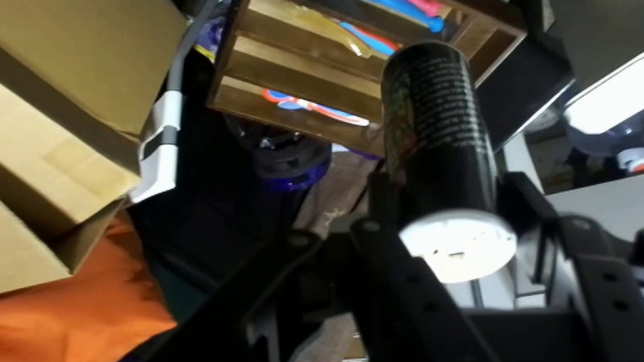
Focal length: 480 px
width check, the black container located at [440, 156] vs 8 cm: is it wider
(yes/no) -> no
i need the depth for the black container located at [440, 156] -> ~16 cm
